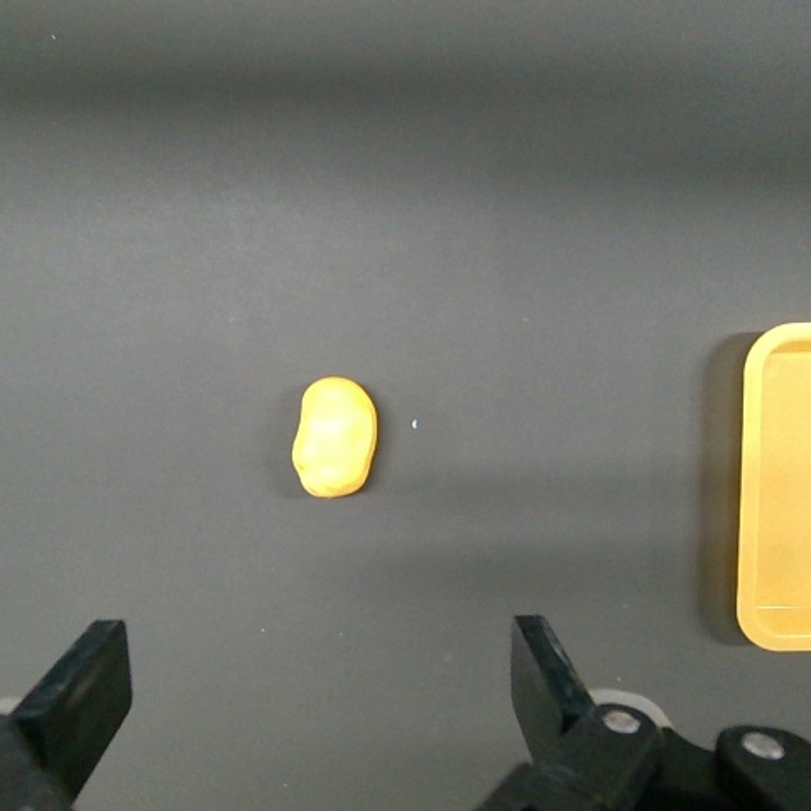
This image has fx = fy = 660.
wrist frame vert delta from the gripper axis to the potato at column 333, row 438 - Up: 1.4 centimetres
measured depth of the potato at column 333, row 438 - 48.9 centimetres
